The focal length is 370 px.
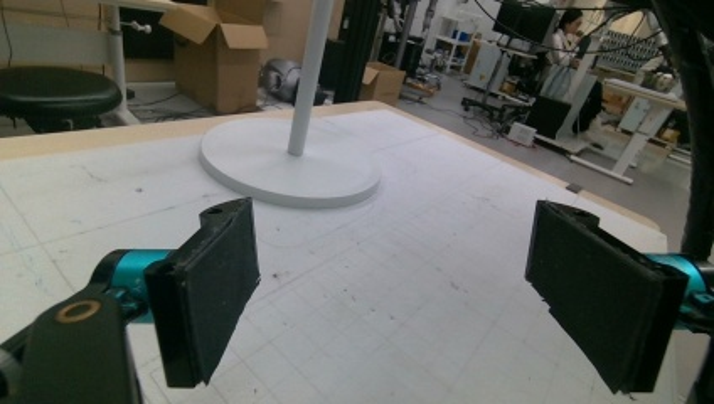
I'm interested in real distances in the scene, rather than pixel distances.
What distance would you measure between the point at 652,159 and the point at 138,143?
4806mm

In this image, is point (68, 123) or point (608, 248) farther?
point (68, 123)

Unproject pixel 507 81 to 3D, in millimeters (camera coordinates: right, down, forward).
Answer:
(1572, -1257, 3803)

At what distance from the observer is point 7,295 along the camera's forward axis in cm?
20.8

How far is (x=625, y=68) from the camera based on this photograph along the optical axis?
10.946 ft

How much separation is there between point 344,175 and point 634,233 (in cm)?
41.0

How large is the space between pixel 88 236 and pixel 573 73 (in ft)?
13.205

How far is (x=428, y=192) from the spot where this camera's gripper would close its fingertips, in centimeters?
34.7

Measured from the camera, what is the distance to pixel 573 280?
0.083 meters

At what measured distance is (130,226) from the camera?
10.96 inches

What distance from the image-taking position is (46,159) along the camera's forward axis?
329mm

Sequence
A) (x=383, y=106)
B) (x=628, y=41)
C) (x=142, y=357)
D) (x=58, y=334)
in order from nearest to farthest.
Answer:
(x=58, y=334) < (x=142, y=357) < (x=383, y=106) < (x=628, y=41)

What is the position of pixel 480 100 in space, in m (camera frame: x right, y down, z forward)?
(1.354, -1.116, 3.999)

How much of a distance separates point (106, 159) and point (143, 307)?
1.155 ft

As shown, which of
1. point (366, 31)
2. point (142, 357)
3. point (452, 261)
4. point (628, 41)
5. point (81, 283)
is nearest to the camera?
point (142, 357)

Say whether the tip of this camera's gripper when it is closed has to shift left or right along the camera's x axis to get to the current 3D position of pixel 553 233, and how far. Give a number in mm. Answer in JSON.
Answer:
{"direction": "right", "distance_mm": 40}

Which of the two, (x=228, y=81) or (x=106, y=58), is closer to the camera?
(x=106, y=58)

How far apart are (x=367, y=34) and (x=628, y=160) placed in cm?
283.7

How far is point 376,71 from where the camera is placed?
8.805 feet

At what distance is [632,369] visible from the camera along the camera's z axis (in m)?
0.066

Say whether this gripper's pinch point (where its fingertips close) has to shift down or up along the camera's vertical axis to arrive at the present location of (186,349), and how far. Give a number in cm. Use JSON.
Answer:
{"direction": "down", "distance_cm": 1.9}

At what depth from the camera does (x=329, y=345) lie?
0.747 ft

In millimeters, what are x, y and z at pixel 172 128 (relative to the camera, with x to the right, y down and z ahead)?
(-224, -89, 441)

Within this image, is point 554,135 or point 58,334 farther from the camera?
point 554,135

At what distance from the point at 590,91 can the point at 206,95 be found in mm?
3404

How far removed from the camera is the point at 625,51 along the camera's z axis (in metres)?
3.310

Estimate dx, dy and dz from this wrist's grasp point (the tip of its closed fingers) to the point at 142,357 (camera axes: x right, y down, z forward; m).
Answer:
(-0.125, 0.076, 0.081)
